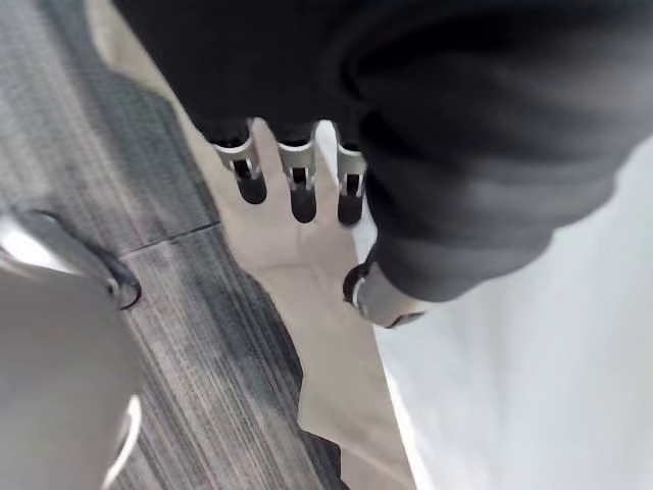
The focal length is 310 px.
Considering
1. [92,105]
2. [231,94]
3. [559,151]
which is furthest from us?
[92,105]

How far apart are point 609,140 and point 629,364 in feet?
0.612

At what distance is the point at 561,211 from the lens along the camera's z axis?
0.053 m

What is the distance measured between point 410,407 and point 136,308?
0.434 metres

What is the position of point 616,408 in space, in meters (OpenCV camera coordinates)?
(0.152, 0.083, 0.166)

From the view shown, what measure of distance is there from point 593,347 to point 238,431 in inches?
20.31

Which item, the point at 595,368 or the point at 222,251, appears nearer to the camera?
the point at 595,368

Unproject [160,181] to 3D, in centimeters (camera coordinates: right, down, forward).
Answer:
(-26.8, -11.3, 47.0)

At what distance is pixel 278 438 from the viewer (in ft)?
1.767

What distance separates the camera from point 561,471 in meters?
0.175

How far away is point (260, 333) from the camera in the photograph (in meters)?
0.532

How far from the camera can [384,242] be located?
0.073 m

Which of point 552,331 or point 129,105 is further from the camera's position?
point 129,105

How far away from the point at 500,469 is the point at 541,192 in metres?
0.210

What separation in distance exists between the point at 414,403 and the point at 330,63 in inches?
7.34

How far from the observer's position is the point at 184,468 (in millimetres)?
476

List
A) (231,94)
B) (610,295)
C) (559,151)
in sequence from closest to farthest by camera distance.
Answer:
(559,151) < (231,94) < (610,295)

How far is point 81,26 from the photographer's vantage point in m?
0.428

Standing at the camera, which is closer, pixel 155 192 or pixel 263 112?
pixel 263 112

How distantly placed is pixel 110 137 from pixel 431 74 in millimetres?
544

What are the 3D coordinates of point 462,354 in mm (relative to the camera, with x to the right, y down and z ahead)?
(76, 60, 186)

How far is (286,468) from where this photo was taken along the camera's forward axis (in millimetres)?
543

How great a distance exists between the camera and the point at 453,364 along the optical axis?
186 millimetres
